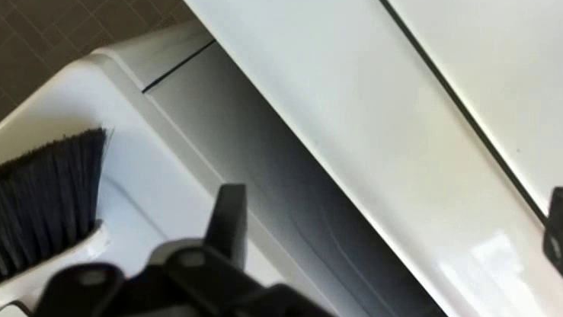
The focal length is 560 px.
Estimate how far from the lens pixel 398,193 is. Measure in centimeters. Answer in JSON. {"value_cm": 33.9}
From the camera, how far is pixel 37,75 in centimeters? Answer in JSON. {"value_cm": 127.3}
Please report the distance between the lens and pixel 218,266. Measure in centimeters. Answer in JSON. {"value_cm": 11.4}
What's the camera depth reading for pixel 162,144 in centimeters? Answer in JSON. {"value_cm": 32.9}
More than 20 centimeters between the camera and pixel 446,200? Answer in JSON. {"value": true}
